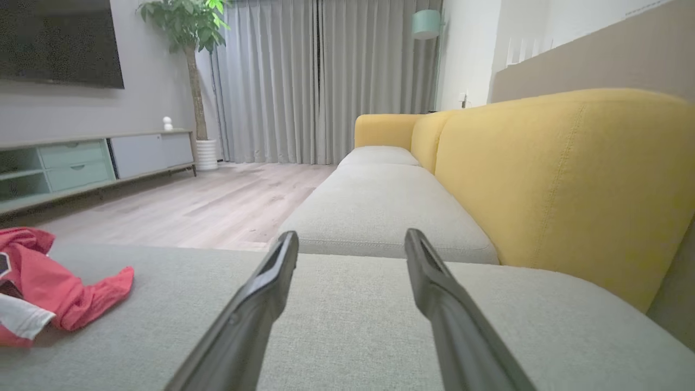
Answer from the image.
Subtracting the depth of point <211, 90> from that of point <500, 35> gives -209cm.
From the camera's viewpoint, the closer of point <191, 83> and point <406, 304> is point <406, 304>.
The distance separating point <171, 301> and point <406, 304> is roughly 30cm.
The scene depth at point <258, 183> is 262cm.
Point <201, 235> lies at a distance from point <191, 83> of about 235cm.
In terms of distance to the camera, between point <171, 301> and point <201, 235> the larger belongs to point <201, 235>.
